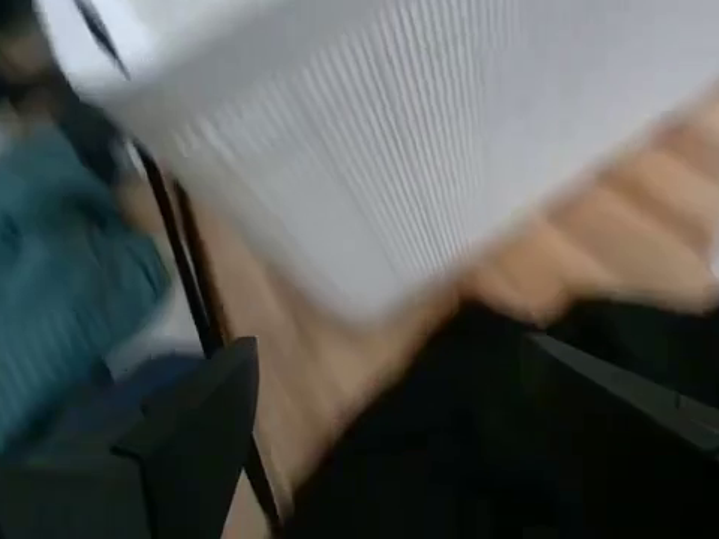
**Question:** Report the depth value at the spot at pixel [665, 33].
**Answer:** Estimated at 25.6 cm.

**Question:** Need depth of the spot at pixel [435, 220] from the camera.
**Answer:** Approximately 26.1 cm.

**Question:** How far is the spot at pixel [108, 148] from where the picture was taken?
**Answer:** About 47.5 cm.

**Question:** From this vantage point, how far off is the spot at pixel [41, 147]?
**Answer:** Roughly 39.8 cm from the viewpoint.

